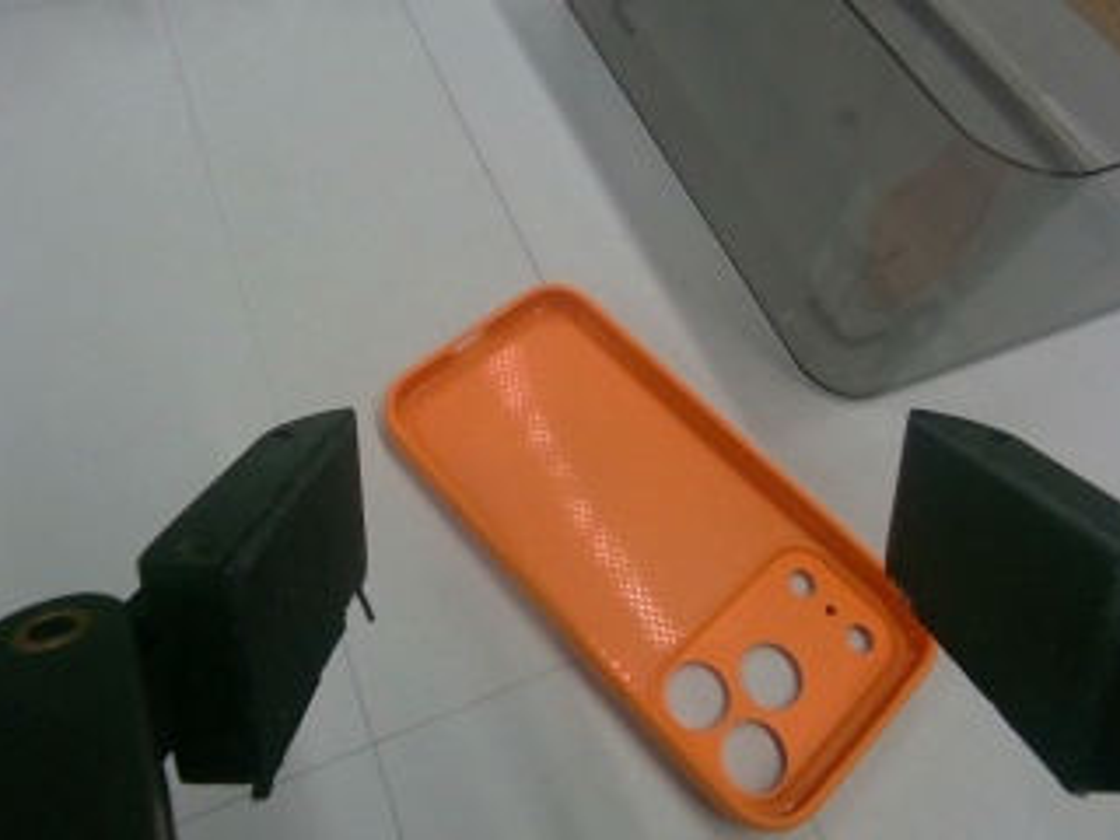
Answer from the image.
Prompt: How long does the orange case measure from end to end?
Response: Roughly 6.2in

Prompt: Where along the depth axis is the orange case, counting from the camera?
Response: Roughly 8.4in

